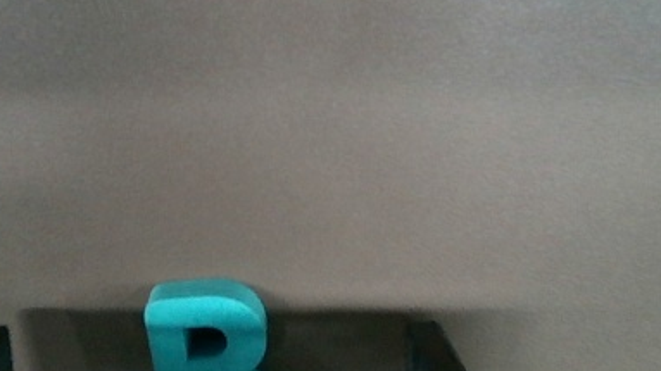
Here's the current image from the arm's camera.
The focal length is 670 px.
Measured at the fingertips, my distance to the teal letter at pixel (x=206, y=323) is 27 millimeters.
